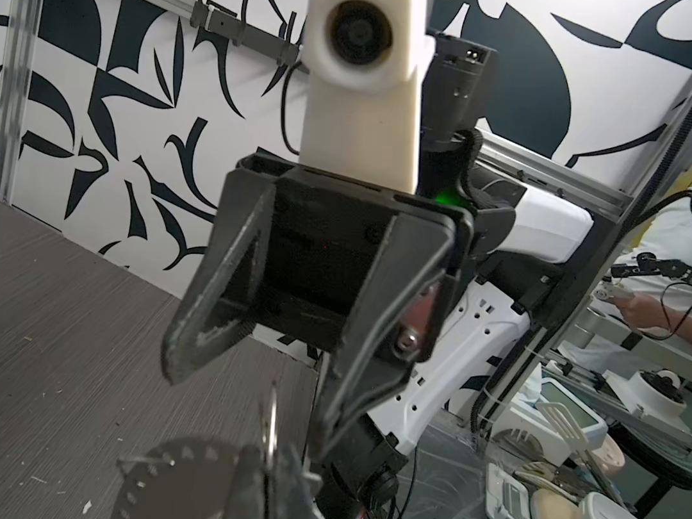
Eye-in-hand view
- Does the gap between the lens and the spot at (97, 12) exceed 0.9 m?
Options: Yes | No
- No
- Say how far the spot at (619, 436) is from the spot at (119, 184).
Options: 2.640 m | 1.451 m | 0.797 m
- 1.451 m
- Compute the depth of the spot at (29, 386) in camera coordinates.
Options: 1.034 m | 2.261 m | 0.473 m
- 0.473 m
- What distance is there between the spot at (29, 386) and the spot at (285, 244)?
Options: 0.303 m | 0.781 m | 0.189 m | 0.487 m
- 0.487 m
